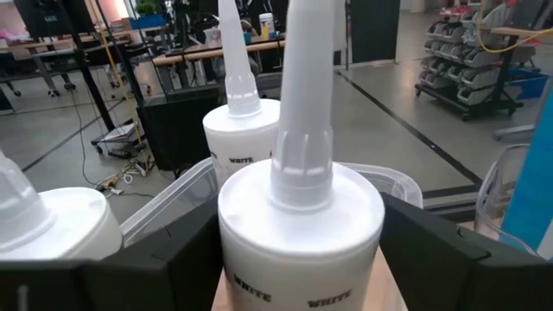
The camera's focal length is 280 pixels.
Lateral offset, tool tip to the white tube located at 299,225?
4 mm to the left
